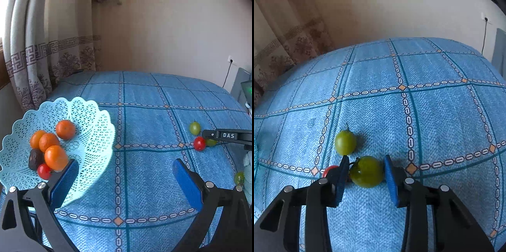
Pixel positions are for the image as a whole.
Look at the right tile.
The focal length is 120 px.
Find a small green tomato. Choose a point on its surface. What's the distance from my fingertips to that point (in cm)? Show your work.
Where the fingertips would meet: at (367, 161), depth ≈ 12.9 cm
Small green tomato: at (345, 142), depth ≈ 13.7 cm
Ahead = object depth - fingertip depth = 13.7 - 12.9 = 0.8 cm
Right of the fingertips ≈ -2.5 cm
Down from the fingertips ≈ -2.0 cm
Distance = sqrt(ahead^2 + right^2 + down^2) = sqrt(0.8^2 + (-2.5)^2 + (-2.0)^2) = 3.3 cm
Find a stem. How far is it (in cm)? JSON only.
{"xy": [356, 162], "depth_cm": 11.4}
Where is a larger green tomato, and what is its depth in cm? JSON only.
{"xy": [367, 171], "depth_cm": 10.8}
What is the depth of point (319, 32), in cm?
67.6
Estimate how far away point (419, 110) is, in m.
0.155
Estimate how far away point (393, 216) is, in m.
0.099
